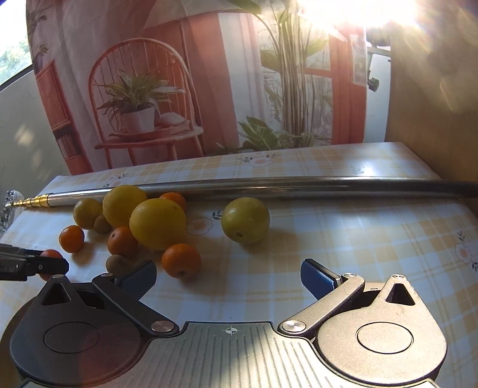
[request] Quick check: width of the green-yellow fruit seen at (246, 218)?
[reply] I'd estimate 1.8 in.
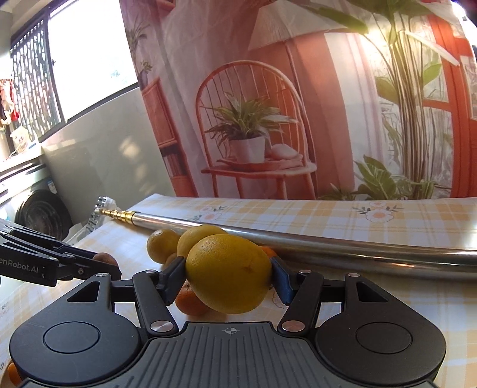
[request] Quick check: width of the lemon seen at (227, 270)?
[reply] I'd estimate 2.0 in.
